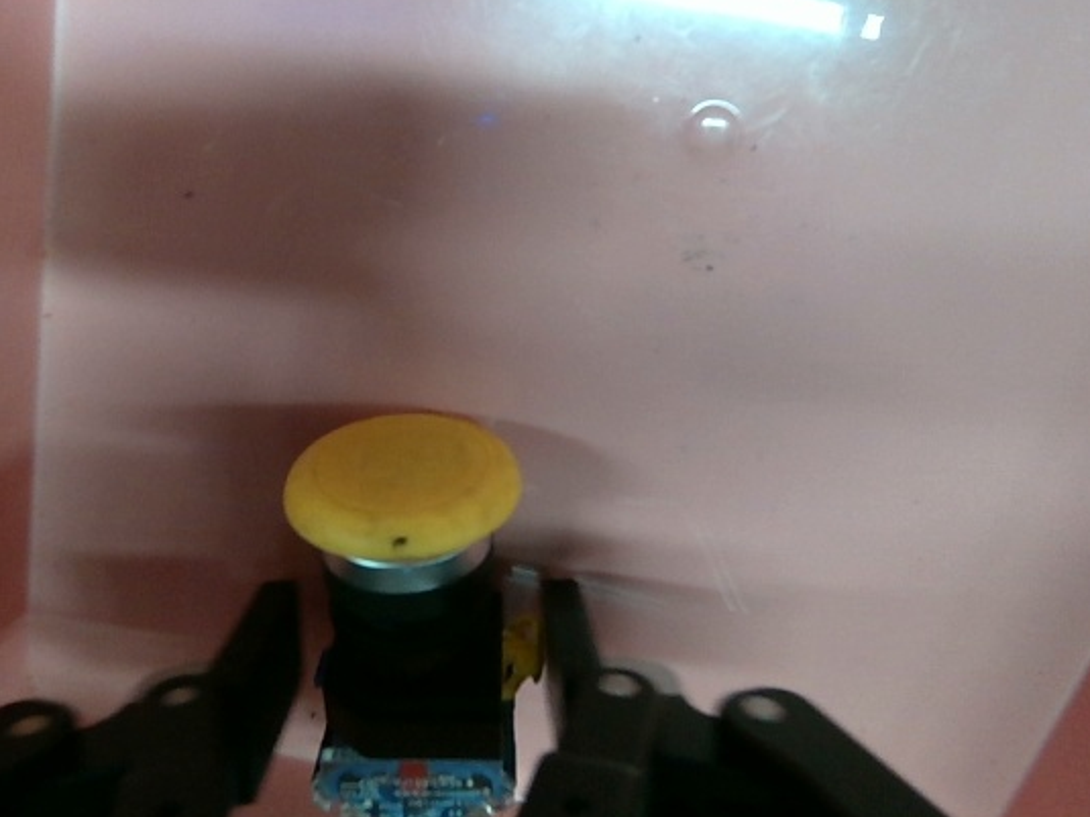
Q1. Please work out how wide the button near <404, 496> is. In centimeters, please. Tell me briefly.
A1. The button near <404, 496> is roughly 3.9 centimeters across.

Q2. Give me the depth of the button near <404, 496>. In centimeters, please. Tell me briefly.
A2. Measured from the camera, the button near <404, 496> is 12.5 centimeters away.

